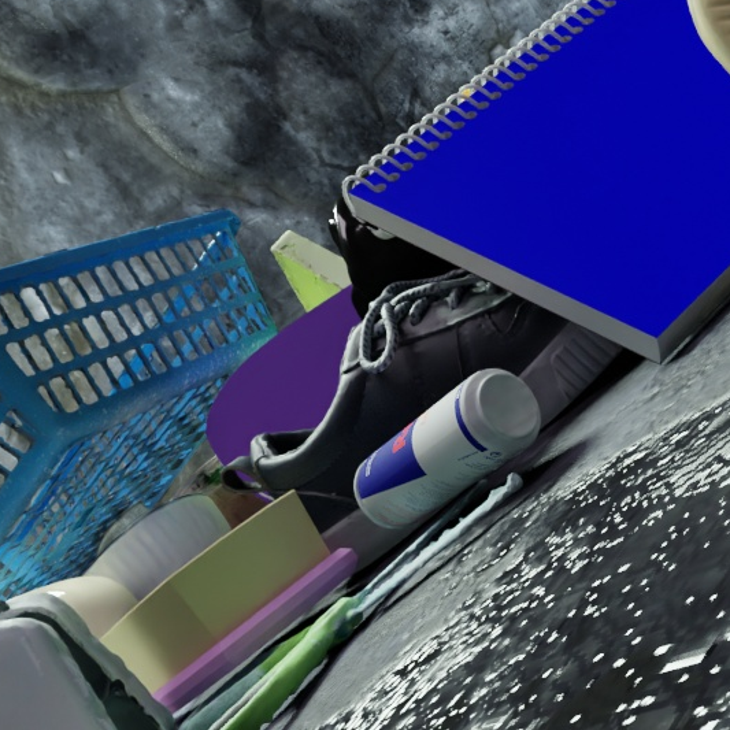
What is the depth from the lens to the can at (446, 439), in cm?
47.5
